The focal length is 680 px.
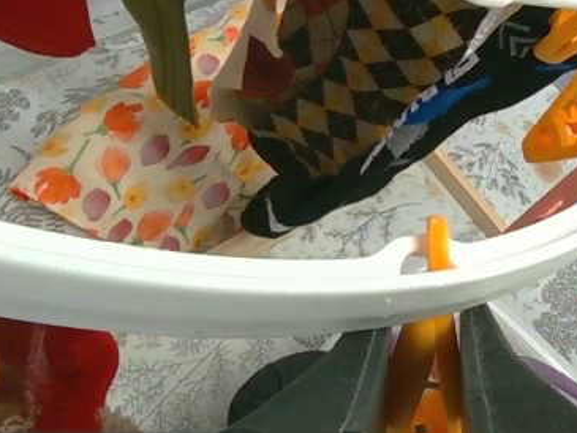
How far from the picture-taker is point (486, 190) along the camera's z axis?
0.706 metres

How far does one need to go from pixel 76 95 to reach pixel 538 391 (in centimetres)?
61.3

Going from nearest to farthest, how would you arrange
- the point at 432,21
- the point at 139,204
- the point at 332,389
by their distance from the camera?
the point at 332,389
the point at 432,21
the point at 139,204

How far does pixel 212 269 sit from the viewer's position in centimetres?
10.8

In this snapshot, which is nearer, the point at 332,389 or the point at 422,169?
the point at 332,389

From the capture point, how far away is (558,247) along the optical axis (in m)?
0.128

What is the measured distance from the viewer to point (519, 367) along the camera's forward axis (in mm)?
95

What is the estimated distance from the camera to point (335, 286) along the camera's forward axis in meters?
0.109

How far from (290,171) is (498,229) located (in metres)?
0.314

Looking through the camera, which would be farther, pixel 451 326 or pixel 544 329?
pixel 544 329

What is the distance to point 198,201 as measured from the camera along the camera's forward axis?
1.972 feet

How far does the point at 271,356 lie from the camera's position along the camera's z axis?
0.571m

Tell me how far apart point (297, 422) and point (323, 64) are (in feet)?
0.909

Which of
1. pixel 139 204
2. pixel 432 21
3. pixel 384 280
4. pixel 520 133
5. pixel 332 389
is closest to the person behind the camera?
pixel 332 389

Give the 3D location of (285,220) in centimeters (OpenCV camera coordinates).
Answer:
(0.0, 0.3, 48.1)

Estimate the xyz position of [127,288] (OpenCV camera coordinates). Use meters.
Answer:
(-0.022, 0.010, 0.105)

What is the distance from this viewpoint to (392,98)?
13.09 inches

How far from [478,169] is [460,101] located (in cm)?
40.2

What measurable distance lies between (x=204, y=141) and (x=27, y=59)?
0.564ft

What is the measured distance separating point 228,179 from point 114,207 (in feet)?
0.308

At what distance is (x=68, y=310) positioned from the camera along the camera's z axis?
0.108 m

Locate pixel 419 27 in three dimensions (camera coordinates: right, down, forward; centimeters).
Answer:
(5.6, -8.0, 28.5)

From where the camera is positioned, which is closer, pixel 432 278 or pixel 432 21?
pixel 432 278
